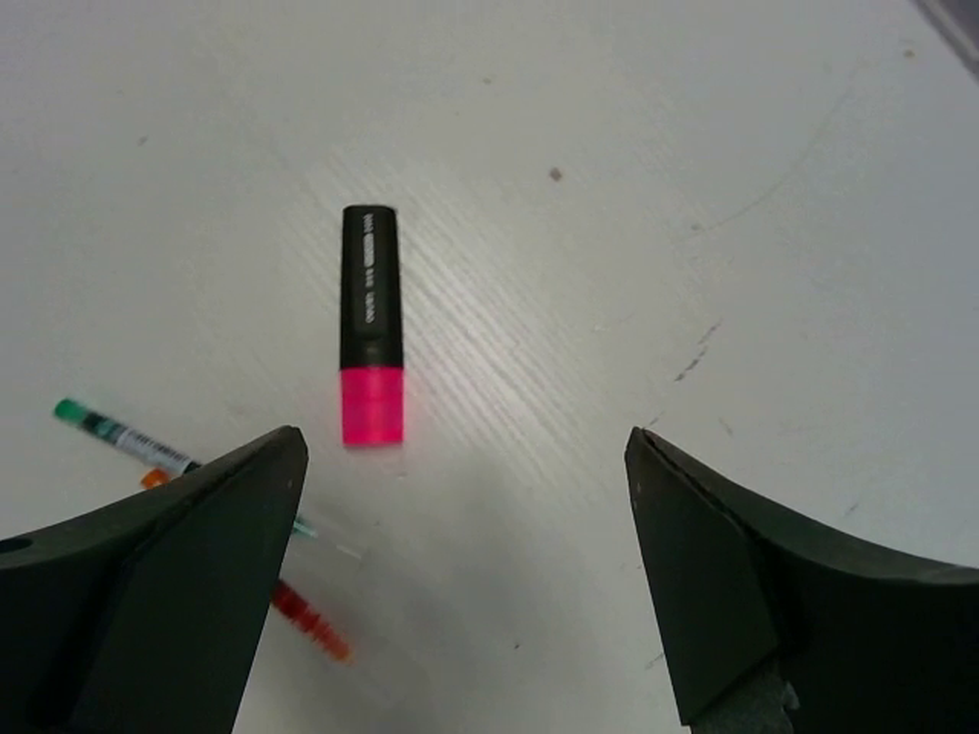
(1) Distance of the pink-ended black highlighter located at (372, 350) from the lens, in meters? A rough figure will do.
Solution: 0.25 m
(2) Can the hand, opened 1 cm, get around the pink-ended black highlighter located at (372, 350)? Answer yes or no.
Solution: no
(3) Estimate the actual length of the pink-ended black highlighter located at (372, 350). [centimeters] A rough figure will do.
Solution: 10 cm
